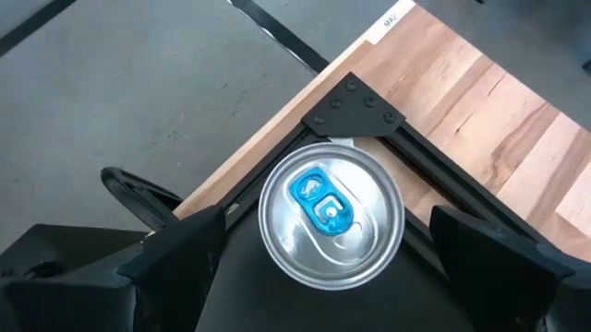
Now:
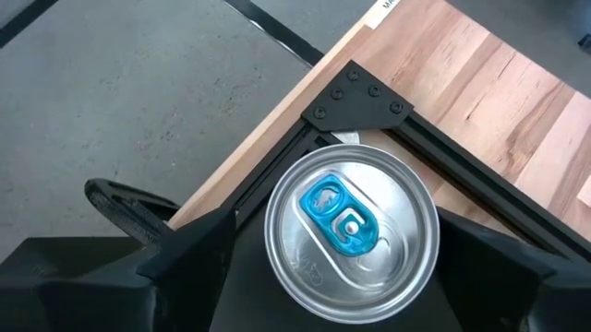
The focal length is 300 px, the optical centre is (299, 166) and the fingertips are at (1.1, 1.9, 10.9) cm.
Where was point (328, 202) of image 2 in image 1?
[313, 190]
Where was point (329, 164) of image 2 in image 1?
[316, 159]
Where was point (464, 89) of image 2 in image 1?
[456, 104]
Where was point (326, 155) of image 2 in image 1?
[313, 151]
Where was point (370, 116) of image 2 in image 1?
[365, 124]
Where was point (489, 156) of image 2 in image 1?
[475, 167]
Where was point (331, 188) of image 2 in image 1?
[316, 179]
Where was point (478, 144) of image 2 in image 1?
[466, 156]
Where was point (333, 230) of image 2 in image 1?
[315, 213]
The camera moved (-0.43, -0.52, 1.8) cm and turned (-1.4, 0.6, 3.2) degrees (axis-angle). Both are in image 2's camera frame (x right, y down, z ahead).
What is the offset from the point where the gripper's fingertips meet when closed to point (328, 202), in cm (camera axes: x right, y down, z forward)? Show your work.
Same point in image 1: (313, 190)
Lens distortion: small
With the camera's turn undone = (313, 190) rotated by (1.4, -0.6, -3.2) degrees = (311, 182)
Disparity in y = 182 - 202 = -20 px
Pixels from centre = 182 - 166 = 16 px
Depth = (focal length × move down - pixels from centre × move ahead) / disparity = (300 × (-0.52) - 16 × 1.8) / (-20) = (-156 - 28.8) / (-20) = -184.8 / (-20) = 9.2 cm
Right of the camera = (x - centre x) × depth / focal length = (328 - 299) × 9.2 / 300 = 0.9 cm
Down from the camera = (y - centre y) × depth / focal length = (202 - 166) × 9.2 / 300 = 1.1 cm
Offset = (right, down, depth) - fingertips = (0.9, 1.1, 9.2) - (1.1, 1.9, 10.9) = (-0.2, -0.8, -1.7) cm
Would the fingertips close on that exact spot? maybe
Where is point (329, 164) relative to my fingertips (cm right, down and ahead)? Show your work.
Same point in image 1: (316, 159)
Lens distortion: small
With the camera's turn undone = (316, 159) rotated by (1.4, -0.6, -3.2) degrees = (312, 151)
Disparity in x = 312 - 329 = -17 px
Pixels from centre = 312 - 299 = 13 px
Depth = (focal length × move right - pixels from centre × move ahead) / disparity = (300 × (-0.43) - 13 × 1.8) / (-17) = (-129 - 23.4) / (-17) = -152.4 / (-17) = 9.0 cm
Right of the camera = (x - centre x) × depth / focal length = (329 - 299) × 9.0 / 300 = 0.9 cm
Down from the camera = (y - centre y) × depth / focal length = (164 - 166) × 9.0 / 300 = -0.1 cm
Offset = (right, down, depth) - fingertips = (0.9, -0.1, 9.0) - (1.1, 1.9, 10.9) = (-0.2, -2.0, -1.9) cm
Would the fingertips close on that exact spot? no
